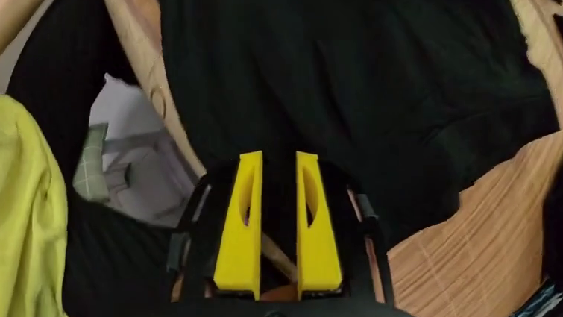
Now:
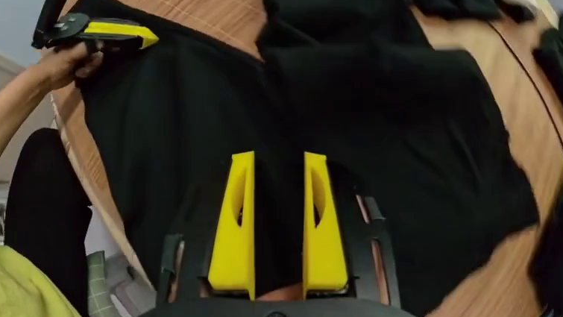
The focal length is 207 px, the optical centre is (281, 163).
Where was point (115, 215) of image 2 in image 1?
[145, 29]
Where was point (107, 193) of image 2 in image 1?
[143, 11]
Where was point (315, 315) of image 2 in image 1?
on the gripper
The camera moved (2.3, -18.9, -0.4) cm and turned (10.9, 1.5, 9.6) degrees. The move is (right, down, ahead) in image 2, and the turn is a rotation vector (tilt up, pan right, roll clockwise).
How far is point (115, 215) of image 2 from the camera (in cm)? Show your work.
Same point in image 1: (145, 29)
Lens distortion: too large to triangulate
Depth by eye ≈ 24.8 cm
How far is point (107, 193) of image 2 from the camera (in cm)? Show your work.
Same point in image 1: (143, 11)
Lens distortion: too large to triangulate
Depth by eye ≈ 25.0 cm
